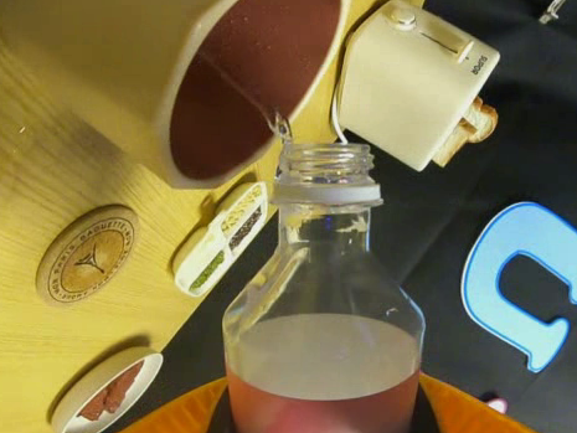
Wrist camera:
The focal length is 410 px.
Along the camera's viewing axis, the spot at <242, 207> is 406mm out.
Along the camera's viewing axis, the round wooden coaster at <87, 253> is 243mm out.
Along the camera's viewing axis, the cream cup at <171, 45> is 66mm out.
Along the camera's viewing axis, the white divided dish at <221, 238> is 402mm out.
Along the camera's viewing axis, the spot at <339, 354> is 97mm out.
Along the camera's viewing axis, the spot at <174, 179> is 96mm out.
